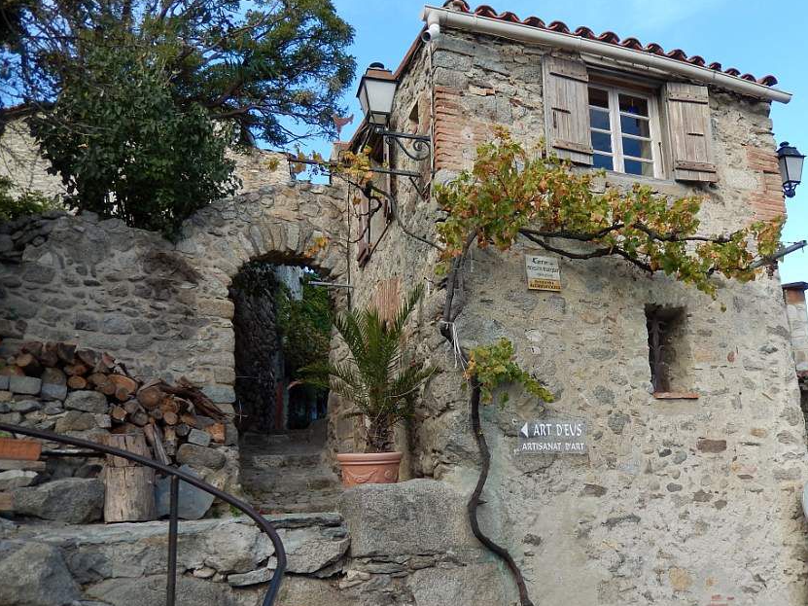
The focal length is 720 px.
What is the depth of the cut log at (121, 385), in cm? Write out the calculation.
Endpoints: (112, 383), (137, 383)
True size ≈ 19.0 cm
Size in pixels = 137 − 112 = 25 px
Distance from the camera = focal length × true size / size in pixels = 720 × 19.0 / 25 = 547.2 cm
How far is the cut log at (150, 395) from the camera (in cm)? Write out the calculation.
Endpoints: (136, 396), (163, 396)
True size ≈ 20.8 cm
Size in pixels = 163 − 136 = 27 px
Distance from the camera = focal length × true size / size in pixels = 720 × 20.8 / 27 = 554.7 cm
